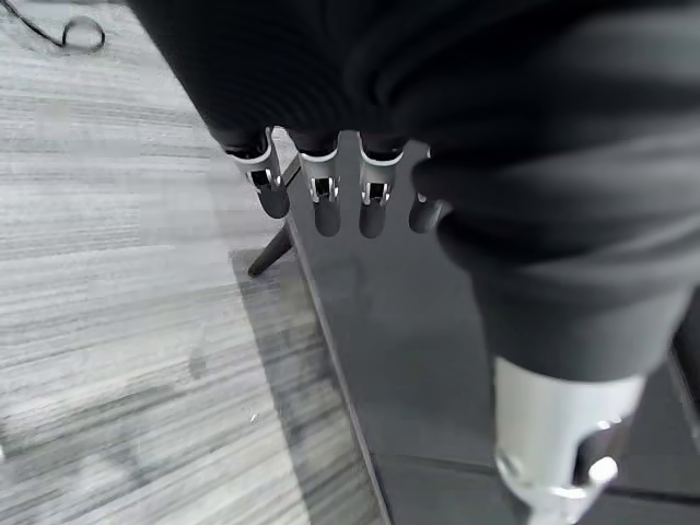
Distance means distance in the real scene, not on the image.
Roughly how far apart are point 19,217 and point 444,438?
0.644m

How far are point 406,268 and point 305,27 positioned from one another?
278 millimetres

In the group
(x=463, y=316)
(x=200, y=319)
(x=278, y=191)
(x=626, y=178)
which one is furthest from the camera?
(x=200, y=319)

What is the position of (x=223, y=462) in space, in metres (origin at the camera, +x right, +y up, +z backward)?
(-0.215, -0.289, -0.559)

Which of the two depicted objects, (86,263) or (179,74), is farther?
(86,263)

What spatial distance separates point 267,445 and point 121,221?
0.457 m

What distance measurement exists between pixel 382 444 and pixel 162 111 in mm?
722

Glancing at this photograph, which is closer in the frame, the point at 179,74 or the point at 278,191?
the point at 179,74

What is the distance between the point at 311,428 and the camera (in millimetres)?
666

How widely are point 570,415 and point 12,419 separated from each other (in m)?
0.613

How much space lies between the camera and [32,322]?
0.468m

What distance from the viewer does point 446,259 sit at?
0.290 metres

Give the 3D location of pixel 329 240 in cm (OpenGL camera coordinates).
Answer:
(-3.1, 5.3, -40.4)

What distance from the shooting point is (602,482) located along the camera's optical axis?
81mm

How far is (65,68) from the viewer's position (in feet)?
1.926

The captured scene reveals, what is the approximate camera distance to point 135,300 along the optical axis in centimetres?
54.8

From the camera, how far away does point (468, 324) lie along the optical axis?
0.286 m

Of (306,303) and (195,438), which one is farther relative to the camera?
(306,303)

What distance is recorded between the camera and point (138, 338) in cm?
53.7

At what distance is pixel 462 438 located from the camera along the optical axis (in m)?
0.310

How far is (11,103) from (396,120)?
0.759 meters

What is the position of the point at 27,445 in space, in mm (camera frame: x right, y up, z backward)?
(-415, -204, -429)

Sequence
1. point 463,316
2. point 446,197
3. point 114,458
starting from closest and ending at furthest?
point 446,197
point 463,316
point 114,458
